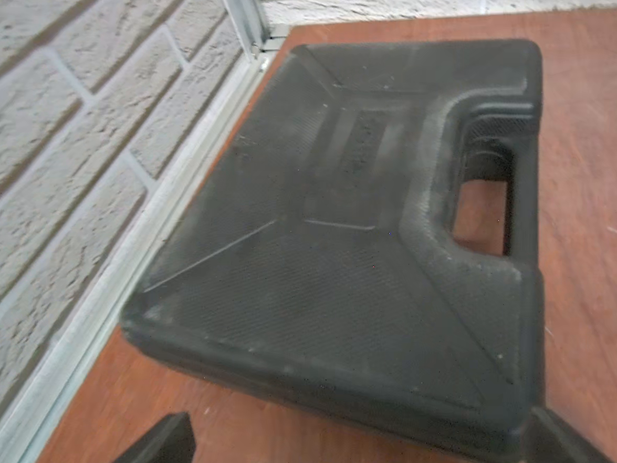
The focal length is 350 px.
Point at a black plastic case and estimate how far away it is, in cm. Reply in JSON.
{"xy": [311, 292], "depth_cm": 15.9}
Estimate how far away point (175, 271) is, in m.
0.177
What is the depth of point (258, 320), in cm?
15.6
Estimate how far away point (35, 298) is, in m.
0.268
